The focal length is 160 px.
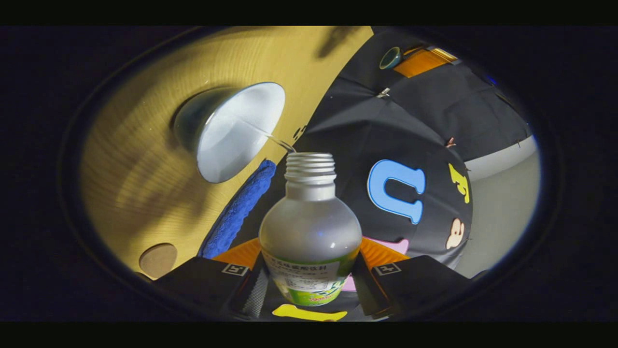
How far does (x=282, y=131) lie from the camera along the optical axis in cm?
37.2

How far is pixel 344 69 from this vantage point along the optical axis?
490 mm

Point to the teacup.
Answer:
(231,130)

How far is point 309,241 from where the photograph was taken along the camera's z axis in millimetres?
73

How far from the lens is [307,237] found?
0.074 m

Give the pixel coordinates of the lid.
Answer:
(391,57)

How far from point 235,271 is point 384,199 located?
59.1cm

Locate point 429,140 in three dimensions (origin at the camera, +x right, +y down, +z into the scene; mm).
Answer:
(668, -239, 649)

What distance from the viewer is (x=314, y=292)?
86 mm

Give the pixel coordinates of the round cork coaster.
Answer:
(158, 260)

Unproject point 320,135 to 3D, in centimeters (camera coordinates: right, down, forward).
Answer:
(4.1, -20.6, 62.8)

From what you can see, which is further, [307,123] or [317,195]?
[307,123]

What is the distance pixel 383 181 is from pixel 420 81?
21.41 inches

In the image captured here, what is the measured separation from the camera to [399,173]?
1.968 feet

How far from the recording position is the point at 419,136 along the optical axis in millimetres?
660

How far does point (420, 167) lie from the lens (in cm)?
62.7

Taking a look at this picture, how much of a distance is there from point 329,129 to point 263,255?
2.049 ft

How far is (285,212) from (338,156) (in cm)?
55.0

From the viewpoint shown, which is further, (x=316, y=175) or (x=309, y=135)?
(x=309, y=135)

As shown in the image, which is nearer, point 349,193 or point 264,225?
point 264,225
